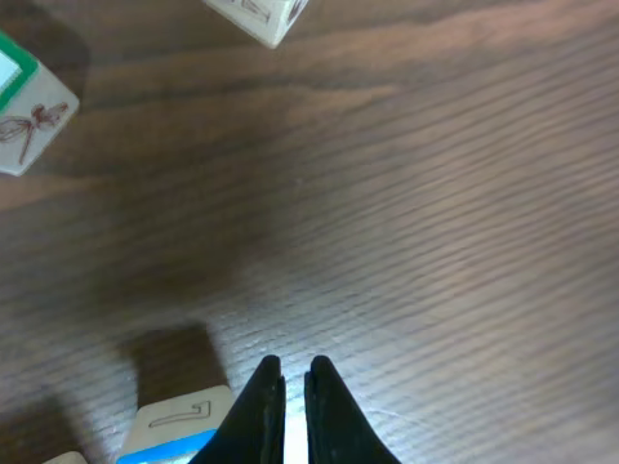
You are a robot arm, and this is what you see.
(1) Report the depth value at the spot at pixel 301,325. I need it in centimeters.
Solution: Looks like 13.7 cm.
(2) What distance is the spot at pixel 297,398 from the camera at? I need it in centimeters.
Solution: 13.8 cm or so.
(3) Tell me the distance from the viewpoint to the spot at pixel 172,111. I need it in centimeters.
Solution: 12.8 cm.
